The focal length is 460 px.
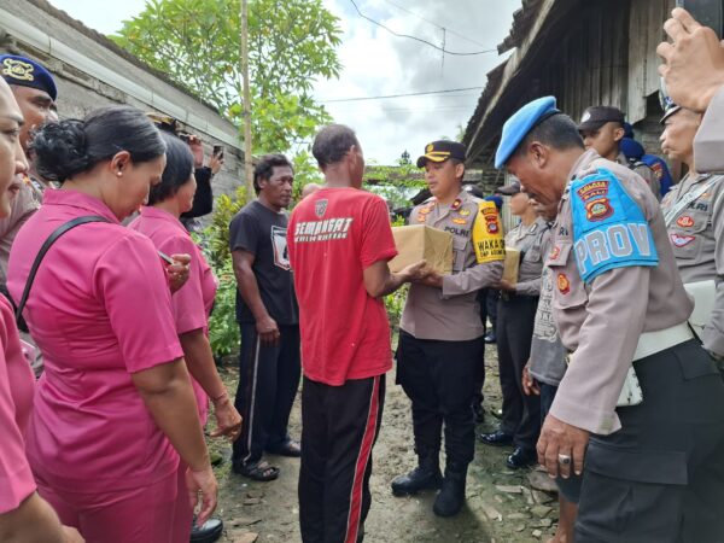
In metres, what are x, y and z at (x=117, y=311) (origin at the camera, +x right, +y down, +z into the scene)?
(-0.64, 0.11, 1.19)

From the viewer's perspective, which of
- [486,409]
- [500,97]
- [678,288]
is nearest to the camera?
[678,288]

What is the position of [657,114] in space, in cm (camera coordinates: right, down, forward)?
(229, -122, 354)

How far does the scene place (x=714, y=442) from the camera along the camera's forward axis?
1.38 meters

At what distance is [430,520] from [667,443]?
172 centimetres

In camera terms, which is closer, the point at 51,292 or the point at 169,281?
the point at 51,292

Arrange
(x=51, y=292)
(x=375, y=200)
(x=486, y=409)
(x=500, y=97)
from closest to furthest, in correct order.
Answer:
(x=51, y=292) → (x=375, y=200) → (x=486, y=409) → (x=500, y=97)

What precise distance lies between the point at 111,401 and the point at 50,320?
277 mm

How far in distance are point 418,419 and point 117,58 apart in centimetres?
663

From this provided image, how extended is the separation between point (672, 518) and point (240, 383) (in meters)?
2.58

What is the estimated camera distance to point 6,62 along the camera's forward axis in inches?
87.4

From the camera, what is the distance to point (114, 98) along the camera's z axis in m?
5.27

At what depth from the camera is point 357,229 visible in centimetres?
212

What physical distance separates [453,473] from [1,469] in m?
2.47

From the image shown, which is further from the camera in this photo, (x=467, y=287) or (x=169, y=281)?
(x=467, y=287)

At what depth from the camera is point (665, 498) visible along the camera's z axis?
4.32ft

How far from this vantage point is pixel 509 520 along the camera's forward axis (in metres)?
2.67

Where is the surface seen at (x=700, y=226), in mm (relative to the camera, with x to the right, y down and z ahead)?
(1488, -199, 2004)

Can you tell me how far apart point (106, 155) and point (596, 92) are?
439cm

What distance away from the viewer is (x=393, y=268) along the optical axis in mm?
2645

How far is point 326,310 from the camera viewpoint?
7.16ft

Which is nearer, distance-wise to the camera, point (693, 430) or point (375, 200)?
point (693, 430)

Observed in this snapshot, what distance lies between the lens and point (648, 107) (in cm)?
342
